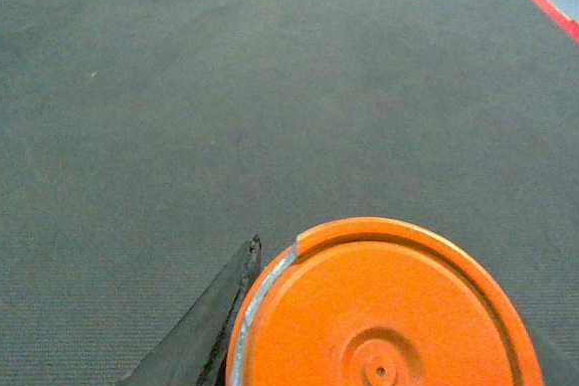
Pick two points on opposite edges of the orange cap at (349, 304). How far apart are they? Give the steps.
Actual size ≈ 4.4 cm
Edges: (242, 304), (512, 304)
Size in pixels = 512 - 242 = 270 px
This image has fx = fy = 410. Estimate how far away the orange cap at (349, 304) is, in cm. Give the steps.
Distance = focal length * actual size / size in pixels = 410 * 4.4 / 270 = 6.7 cm
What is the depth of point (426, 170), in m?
0.359
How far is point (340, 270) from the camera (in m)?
0.067
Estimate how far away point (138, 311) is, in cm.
25.2
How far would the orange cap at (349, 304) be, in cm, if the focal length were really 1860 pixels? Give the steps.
Distance = focal length * actual size / size in pixels = 1860 * 4.4 / 270 = 30.3 cm
